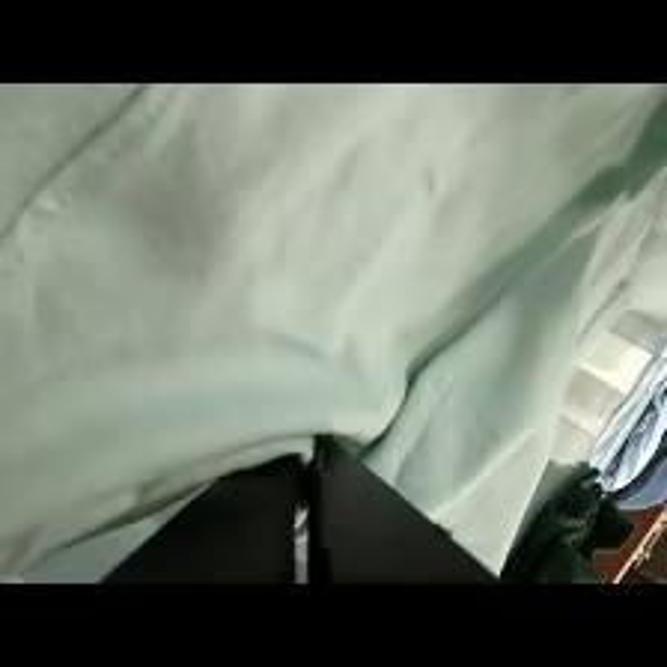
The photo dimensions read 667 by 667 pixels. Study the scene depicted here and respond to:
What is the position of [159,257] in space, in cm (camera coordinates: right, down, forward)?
(-2.5, -1.4, 11.7)

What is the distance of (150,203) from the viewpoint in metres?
0.111

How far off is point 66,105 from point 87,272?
0.083 feet

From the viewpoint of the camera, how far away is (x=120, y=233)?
11.0cm

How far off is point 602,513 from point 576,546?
1.89 inches

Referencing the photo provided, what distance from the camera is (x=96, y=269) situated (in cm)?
11.0

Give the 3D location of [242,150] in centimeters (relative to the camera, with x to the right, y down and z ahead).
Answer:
(-1.1, -3.2, 11.6)

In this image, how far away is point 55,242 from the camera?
104 millimetres

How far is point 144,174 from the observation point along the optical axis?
0.107 metres

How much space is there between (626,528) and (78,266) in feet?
2.117

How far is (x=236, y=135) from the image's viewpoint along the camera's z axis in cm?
11.4

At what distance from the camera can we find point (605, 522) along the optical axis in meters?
0.641

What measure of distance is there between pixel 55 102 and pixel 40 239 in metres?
0.019

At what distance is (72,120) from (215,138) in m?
0.023

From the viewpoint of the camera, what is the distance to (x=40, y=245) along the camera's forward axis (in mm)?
102

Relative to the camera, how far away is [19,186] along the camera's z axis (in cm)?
9.6

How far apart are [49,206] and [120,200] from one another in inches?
0.44

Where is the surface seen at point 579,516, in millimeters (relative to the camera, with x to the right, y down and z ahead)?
(230, 147, 613)
